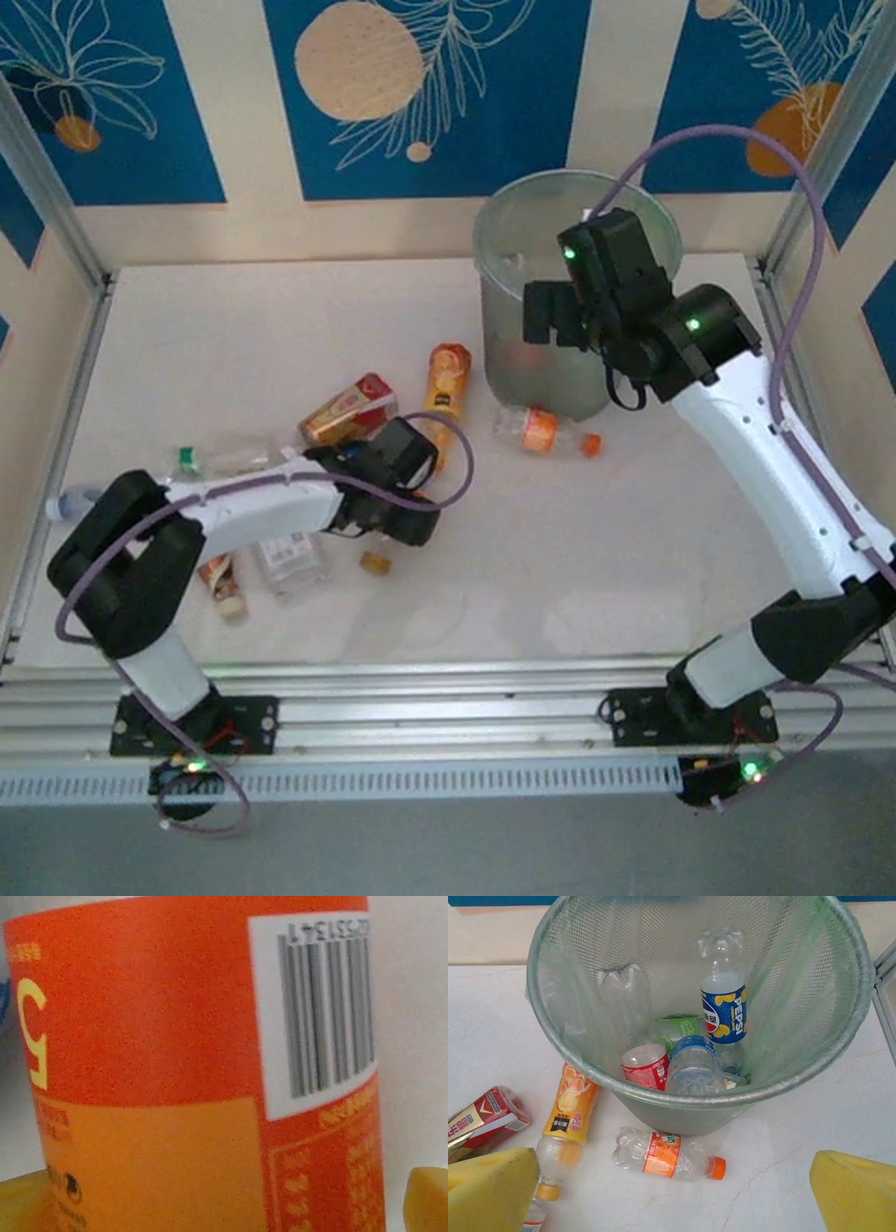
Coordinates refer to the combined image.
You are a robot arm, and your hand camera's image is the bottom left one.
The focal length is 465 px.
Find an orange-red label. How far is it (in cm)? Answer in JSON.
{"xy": [197, 1079], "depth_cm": 5.5}
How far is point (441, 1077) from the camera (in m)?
0.115
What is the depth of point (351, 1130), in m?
0.065
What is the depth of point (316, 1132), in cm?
6.0
